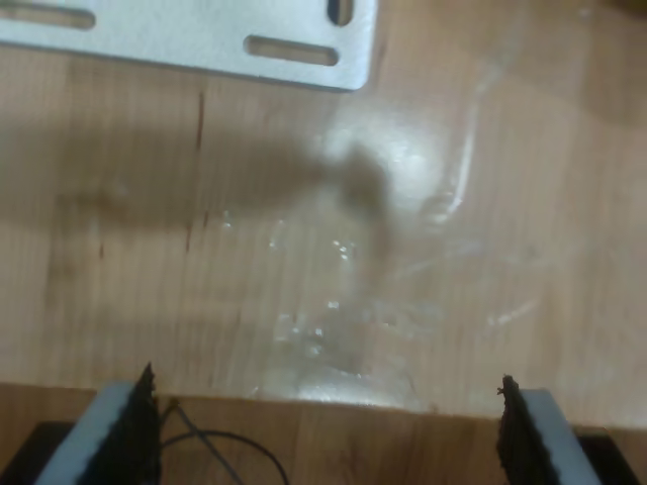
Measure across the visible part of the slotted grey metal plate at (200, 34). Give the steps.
True span ≈ 11.1 cm
Opposite edges: (18, 44), (371, 44)
Span in pixels = 371 - 18 = 353 px
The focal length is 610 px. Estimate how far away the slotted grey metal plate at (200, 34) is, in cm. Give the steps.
Distance from the camera = focal length · true span / span in pixels = 610 · 11.1 / 353 = 19.2 cm
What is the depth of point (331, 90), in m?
0.209
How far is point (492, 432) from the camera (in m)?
0.235
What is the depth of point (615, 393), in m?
0.243
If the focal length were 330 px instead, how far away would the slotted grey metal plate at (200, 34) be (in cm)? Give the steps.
Distance from the camera = focal length · true span / span in pixels = 330 · 11.1 / 353 = 10.4 cm
